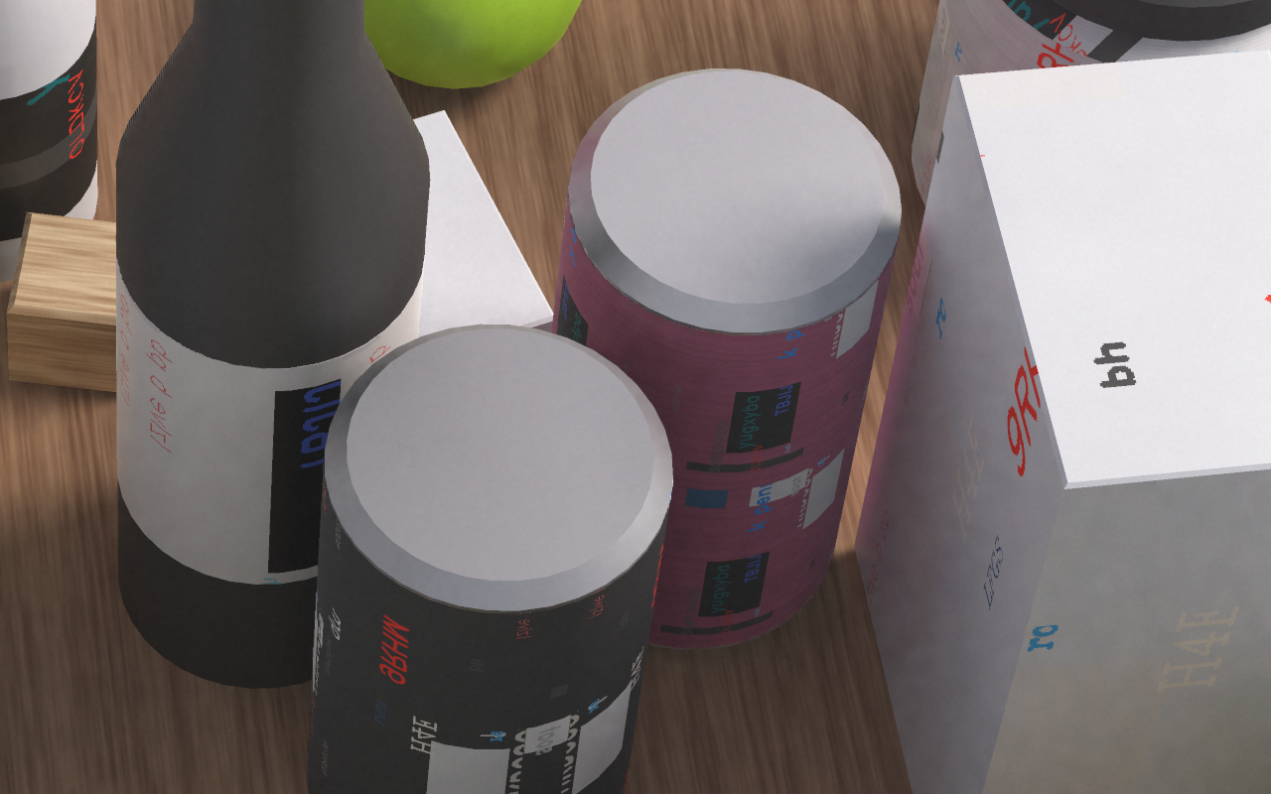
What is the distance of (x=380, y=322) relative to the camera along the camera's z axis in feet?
3.126

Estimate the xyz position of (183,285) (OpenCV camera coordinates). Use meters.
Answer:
(-0.085, -0.021, 0.935)

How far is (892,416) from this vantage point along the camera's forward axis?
3.363 feet

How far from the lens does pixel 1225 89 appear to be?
94.7 centimetres

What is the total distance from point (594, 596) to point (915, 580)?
0.115 metres

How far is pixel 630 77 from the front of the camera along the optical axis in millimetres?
1147

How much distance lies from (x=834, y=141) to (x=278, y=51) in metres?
0.137

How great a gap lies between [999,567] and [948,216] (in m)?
0.069

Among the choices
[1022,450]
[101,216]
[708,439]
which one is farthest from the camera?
[101,216]

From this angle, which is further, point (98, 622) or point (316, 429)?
point (98, 622)

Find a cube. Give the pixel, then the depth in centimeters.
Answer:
(64, 304), 106.2 centimeters

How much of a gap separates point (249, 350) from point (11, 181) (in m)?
0.144

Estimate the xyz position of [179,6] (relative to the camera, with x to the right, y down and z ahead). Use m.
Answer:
(-0.106, -0.090, 1.148)

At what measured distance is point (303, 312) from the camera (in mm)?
936

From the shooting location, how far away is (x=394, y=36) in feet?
3.635

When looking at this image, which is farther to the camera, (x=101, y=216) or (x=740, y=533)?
(x=101, y=216)

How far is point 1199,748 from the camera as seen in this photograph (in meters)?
0.976

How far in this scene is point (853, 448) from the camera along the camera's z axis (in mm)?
1030
